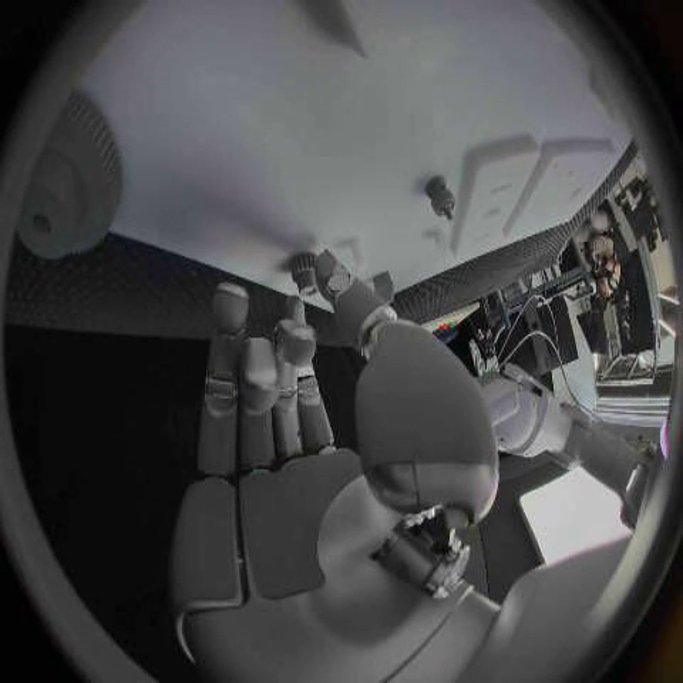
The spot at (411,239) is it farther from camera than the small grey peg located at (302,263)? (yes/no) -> Yes
